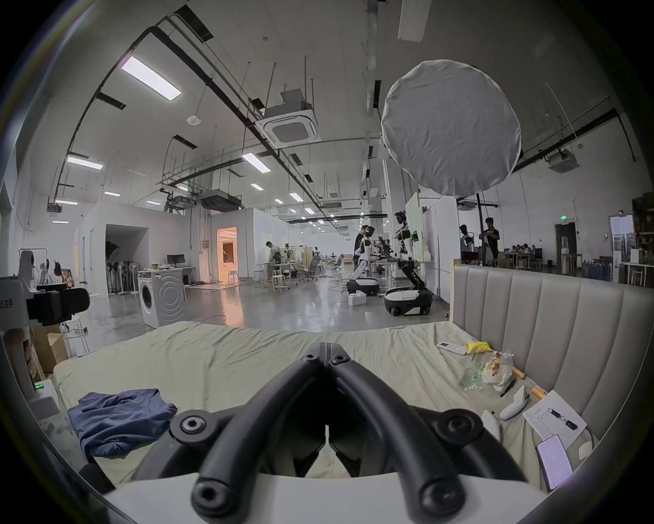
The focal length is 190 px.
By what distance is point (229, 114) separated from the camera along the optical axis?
13.268ft

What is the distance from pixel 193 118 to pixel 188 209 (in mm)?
6167

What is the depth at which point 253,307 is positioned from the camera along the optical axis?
3691mm

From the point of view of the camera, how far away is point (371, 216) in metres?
7.598

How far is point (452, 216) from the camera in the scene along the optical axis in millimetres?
2376

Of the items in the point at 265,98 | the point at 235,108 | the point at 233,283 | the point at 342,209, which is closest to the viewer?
the point at 235,108

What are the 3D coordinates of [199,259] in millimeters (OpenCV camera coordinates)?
(-5224, -110, 6777)

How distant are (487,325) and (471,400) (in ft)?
1.337

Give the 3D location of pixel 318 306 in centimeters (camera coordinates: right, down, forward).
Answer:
(-17.2, 85.5, 366.3)

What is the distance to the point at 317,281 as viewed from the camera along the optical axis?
7003 millimetres

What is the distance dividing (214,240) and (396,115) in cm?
832.9

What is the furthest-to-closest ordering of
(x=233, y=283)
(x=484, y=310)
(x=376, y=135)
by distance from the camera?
1. (x=233, y=283)
2. (x=376, y=135)
3. (x=484, y=310)

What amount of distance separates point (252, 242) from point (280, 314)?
15.773ft

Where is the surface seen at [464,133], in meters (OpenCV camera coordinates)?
(0.732, -0.685, 0.702)

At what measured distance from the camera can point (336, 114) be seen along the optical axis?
4.776 m

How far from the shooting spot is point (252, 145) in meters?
5.645

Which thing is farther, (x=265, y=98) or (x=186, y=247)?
(x=186, y=247)

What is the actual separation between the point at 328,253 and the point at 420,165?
22.427 feet

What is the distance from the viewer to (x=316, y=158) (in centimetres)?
731.3

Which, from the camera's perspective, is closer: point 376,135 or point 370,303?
point 370,303

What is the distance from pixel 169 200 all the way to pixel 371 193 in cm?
829.4

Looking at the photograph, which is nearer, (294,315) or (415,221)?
(294,315)

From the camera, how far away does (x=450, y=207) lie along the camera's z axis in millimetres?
2405
